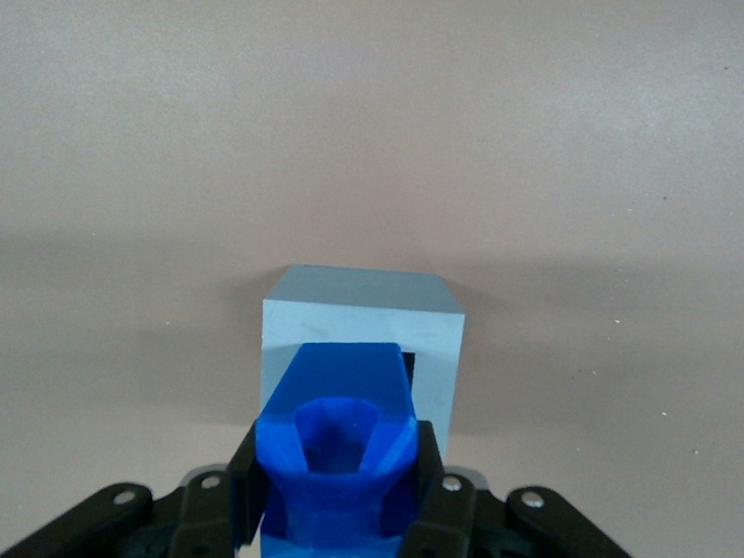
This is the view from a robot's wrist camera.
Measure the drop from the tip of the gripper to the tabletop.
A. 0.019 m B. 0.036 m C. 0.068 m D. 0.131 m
D
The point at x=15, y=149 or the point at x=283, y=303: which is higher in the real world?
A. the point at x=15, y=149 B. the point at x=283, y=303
B
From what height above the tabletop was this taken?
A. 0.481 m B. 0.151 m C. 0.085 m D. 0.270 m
D
